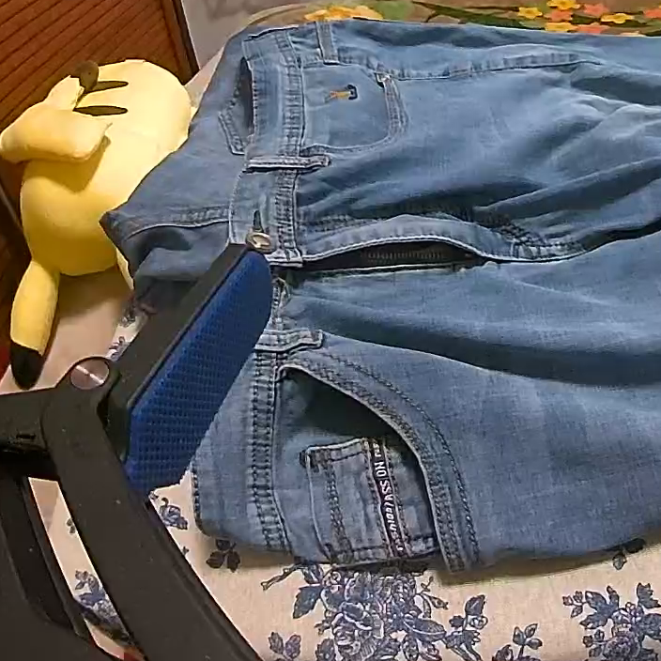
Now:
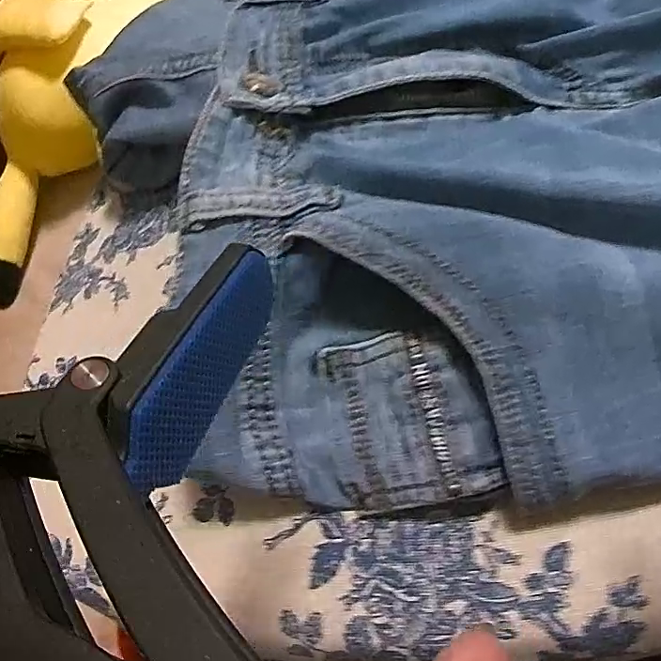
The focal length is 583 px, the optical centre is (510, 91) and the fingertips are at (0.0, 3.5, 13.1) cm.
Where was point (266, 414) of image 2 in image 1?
[266, 492]
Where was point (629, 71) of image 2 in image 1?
[568, 228]
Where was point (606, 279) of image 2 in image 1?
[517, 407]
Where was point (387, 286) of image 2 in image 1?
[357, 406]
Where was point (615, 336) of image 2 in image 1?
[522, 450]
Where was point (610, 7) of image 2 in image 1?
[559, 168]
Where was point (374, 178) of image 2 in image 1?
[350, 323]
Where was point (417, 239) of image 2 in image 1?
[380, 373]
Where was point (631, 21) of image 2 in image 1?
[571, 184]
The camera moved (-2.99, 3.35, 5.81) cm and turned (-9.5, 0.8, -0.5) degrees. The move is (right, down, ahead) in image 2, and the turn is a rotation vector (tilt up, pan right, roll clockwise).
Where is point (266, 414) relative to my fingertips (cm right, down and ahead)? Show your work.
Match in image 1: (266, 492)
Lens distortion: too large to triangulate
Depth ≈ 14.5 cm
Right of the camera ≈ -7.3 cm
Down from the camera ≈ 9.7 cm
Offset = (right, down, depth) - fingertips = (-7.3, 9.7, 14.5) - (0.0, 3.5, 13.1) = (-7.3, 6.2, 1.4) cm
Between the fingers? no
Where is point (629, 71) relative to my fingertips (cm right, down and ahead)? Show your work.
Match in image 1: (568, 228)
Lens distortion: small
With the camera's turn undone = (568, 228) rotated by (9.5, -0.8, 0.5) degrees = (558, 129)
Disparity in x = 558 - 629 = -71 px
Pixels from centre = 558 - 510 = 48 px
Depth = (focal length × move right - pixels from centre × move ahead) / disparity = (583 × (-2.99) - 48 × 5.81) / (-71) = (-1743.17 - 278.88) / (-71) = -2022.05 / (-71) = 28.5 cm
Right of the camera = (x - centre x) × depth / focal length = (629 - 510) × 28.5 / 583 = 5.8 cm
Down from the camera = (y - centre y) × depth / focal length = (71 - 91) × 28.5 / 583 = -1.0 cm
Offset = (right, down, depth) - fingertips = (5.8, -1.0, 28.5) - (0.0, 3.5, 13.1) = (5.8, -4.5, 15.4) cm
Between the fingers? no
